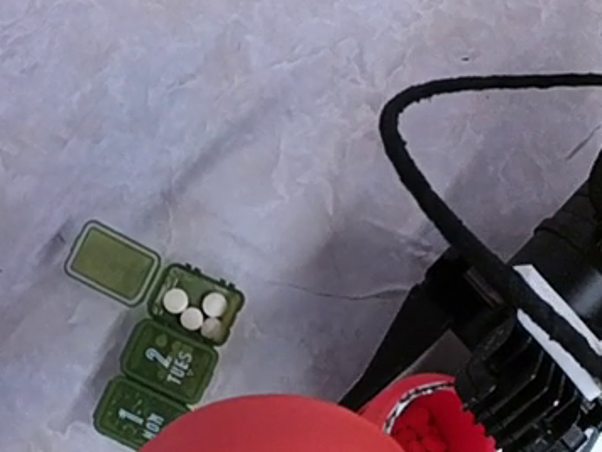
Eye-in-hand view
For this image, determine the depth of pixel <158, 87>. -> ~32.2 cm
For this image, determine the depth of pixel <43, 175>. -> ~29.8 cm
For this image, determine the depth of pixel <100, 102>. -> ~31.5 cm
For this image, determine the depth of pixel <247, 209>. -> ~31.2 cm
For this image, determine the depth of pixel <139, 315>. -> ~28.7 cm
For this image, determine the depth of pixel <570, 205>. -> ~25.3 cm
